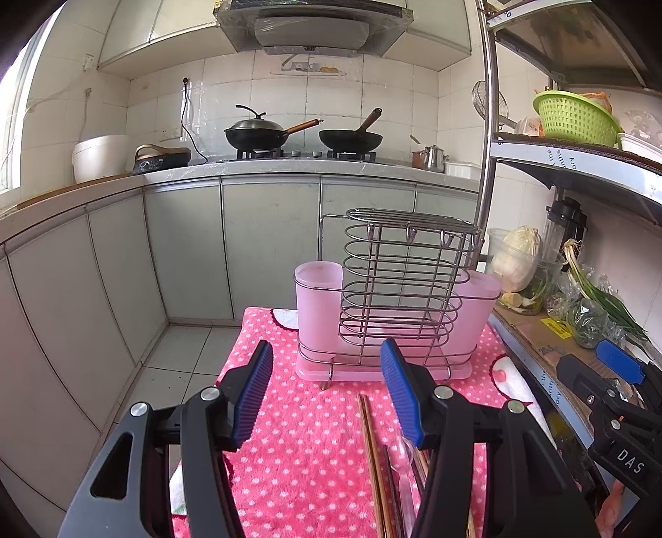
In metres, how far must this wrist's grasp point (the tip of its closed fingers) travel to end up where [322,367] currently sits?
0.23

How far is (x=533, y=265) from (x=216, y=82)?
1766 mm

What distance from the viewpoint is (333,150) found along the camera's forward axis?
1135 mm

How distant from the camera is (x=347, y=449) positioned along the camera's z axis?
25.6cm

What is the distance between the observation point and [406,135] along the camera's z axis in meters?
1.36

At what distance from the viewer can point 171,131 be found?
3.850ft

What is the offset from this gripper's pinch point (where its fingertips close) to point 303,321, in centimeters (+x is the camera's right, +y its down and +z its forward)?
(-3.1, 1.7, 19.0)

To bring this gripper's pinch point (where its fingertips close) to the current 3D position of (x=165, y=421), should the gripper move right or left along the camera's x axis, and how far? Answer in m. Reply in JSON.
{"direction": "left", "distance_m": 0.056}

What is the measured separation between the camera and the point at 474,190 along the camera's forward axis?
3.231 ft

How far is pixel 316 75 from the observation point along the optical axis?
1.15m

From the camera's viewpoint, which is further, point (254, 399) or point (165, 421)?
point (254, 399)

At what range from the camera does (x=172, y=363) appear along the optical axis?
931mm

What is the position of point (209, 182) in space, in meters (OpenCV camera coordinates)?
(-0.470, -0.389, 0.875)

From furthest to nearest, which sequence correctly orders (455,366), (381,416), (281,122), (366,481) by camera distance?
(281,122) → (455,366) → (381,416) → (366,481)

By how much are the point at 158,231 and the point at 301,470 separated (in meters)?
1.09

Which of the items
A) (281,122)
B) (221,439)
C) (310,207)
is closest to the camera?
(221,439)

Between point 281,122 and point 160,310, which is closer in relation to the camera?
point 160,310

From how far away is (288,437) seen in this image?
0.876 ft

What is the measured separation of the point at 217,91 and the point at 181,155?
60.5 centimetres

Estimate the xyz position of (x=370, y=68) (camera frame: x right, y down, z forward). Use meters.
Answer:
(0.256, -1.307, 1.146)

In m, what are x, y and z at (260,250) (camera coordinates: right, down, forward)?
(-0.283, -0.126, 1.028)

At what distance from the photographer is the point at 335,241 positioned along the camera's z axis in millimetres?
1045

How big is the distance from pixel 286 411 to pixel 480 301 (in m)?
0.29

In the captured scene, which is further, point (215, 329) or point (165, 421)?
point (215, 329)

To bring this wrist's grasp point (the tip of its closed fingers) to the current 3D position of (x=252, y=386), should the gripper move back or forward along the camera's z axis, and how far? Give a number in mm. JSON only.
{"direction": "back", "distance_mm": 45}

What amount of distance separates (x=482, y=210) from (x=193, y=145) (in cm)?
154.7

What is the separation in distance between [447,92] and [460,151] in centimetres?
45.5
